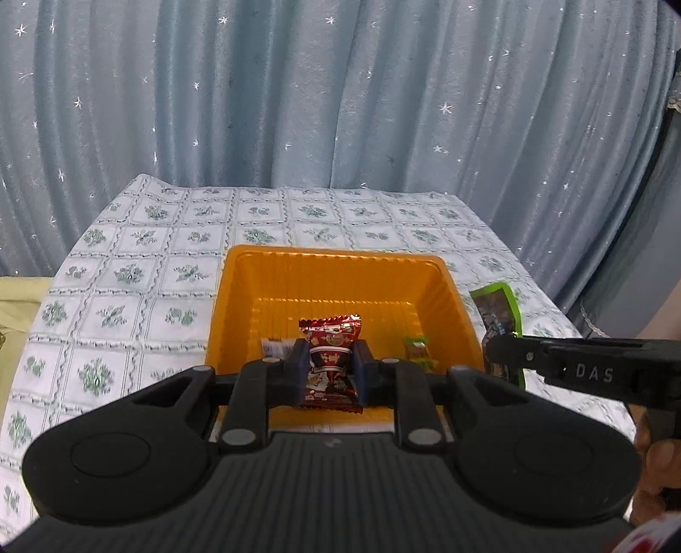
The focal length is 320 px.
Input: Does pixel (220, 188) sit beyond the 90 centimeters mark from the camera? Reply YES or NO.
Output: NO
Input: From where this photo was taken, how far away is pixel (432, 361)?
Output: 34.7 centimeters
Input: Which of these is closer to the viewer: pixel (276, 303) or pixel (468, 419)?
Output: pixel (468, 419)
